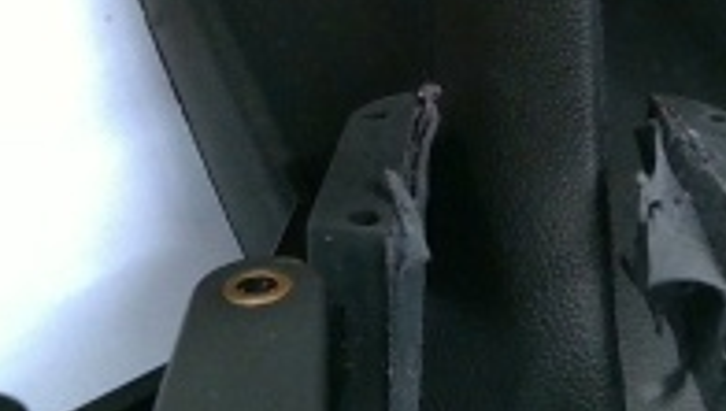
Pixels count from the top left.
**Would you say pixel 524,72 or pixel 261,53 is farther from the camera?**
Pixel 261,53, it's more distant.

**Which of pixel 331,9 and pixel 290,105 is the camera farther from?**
Pixel 331,9 sits farther back.

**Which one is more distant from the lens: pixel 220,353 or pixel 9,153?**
Pixel 9,153 sits farther back.

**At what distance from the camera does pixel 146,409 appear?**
Around 7.3 cm.

